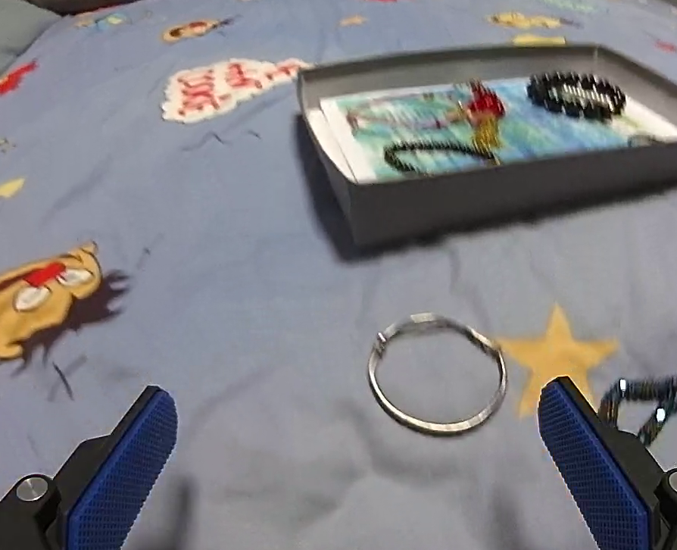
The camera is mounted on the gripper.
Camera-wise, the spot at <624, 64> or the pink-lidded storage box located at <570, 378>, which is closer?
I don't see any pink-lidded storage box in this image.

